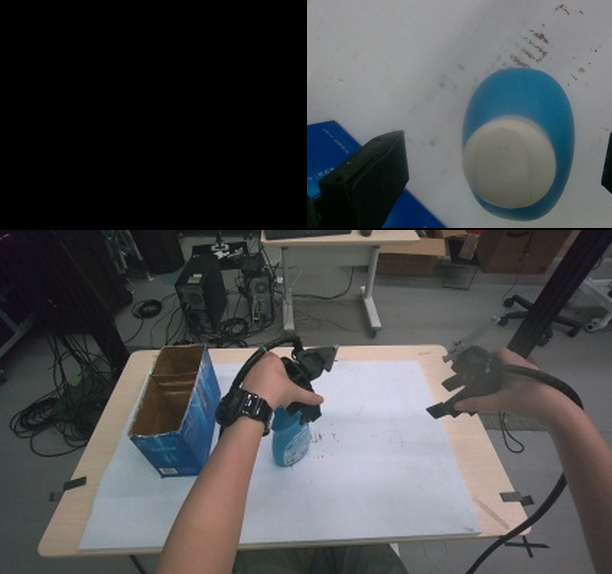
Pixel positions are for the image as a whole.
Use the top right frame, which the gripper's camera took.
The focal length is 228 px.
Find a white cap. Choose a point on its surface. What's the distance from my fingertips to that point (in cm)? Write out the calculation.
Where the fingertips would meet: at (500, 140), depth: about 11.4 cm
White cap: at (505, 161), depth: about 6.9 cm
Forward = object depth - fingertip depth = 6.9 - 11.4 = -4.5 cm
Right of the fingertips: about -0.2 cm
Down from the fingertips: about 0.3 cm
Straight-line distance = sqrt(forward^2 + right^2 + down^2) = sqrt((-4.5)^2 + (-0.2)^2 + 0.3^2) = 4.5 cm
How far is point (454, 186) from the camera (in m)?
0.30
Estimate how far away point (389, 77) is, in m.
0.29
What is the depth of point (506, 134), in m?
0.07
